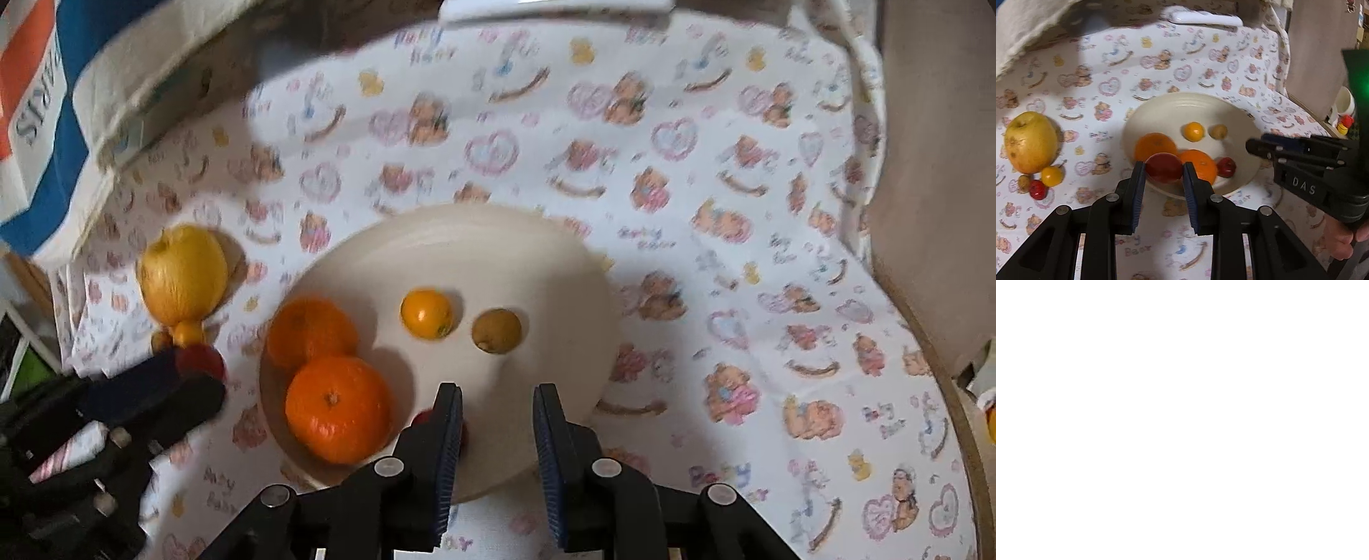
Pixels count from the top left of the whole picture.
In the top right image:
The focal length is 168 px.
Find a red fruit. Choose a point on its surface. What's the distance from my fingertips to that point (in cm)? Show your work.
Where the fingertips would meet: pixel (1162, 166), depth ~ 13.1 cm
Red fruit: pixel (1164, 168), depth ~ 11.8 cm
Forward = object depth - fingertip depth = 11.8 - 13.1 = -1.3 cm
Right of the fingertips ~ 0.2 cm
Down from the fingertips ~ -0.1 cm
Straight-line distance = sqrt(forward**2 + right**2 + down**2) = sqrt((-1.3)**2 + 0.2**2 + (-0.1)**2) = 1.3 cm
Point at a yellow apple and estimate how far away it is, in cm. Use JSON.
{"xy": [1030, 141], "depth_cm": 16.2}
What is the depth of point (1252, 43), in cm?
31.5
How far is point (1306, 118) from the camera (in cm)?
30.2
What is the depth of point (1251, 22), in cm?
30.1
